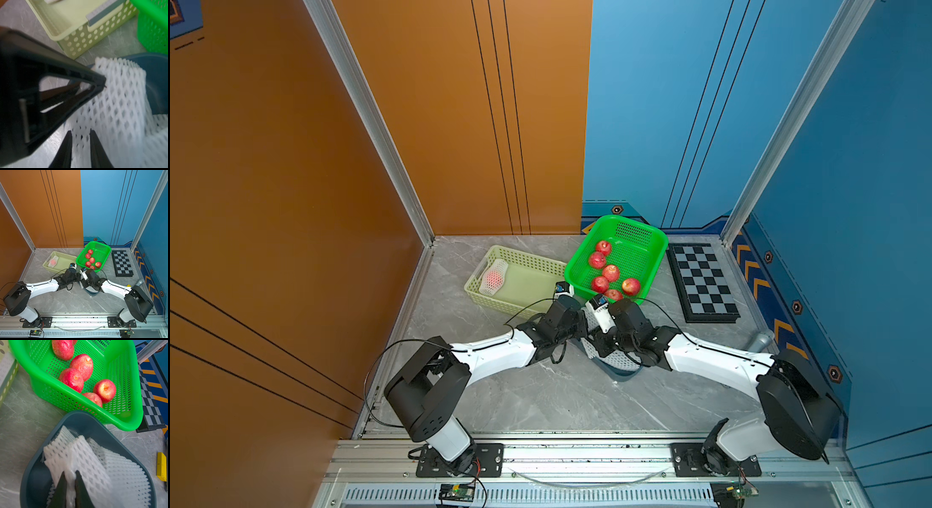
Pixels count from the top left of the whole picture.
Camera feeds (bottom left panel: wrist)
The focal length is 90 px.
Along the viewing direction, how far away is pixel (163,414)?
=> Roughly 21.7 inches.
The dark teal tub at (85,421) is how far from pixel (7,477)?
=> Roughly 6.1 inches.
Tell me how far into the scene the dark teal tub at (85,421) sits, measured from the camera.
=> Roughly 7.4 inches.
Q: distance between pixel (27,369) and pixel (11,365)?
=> Roughly 0.8 inches.
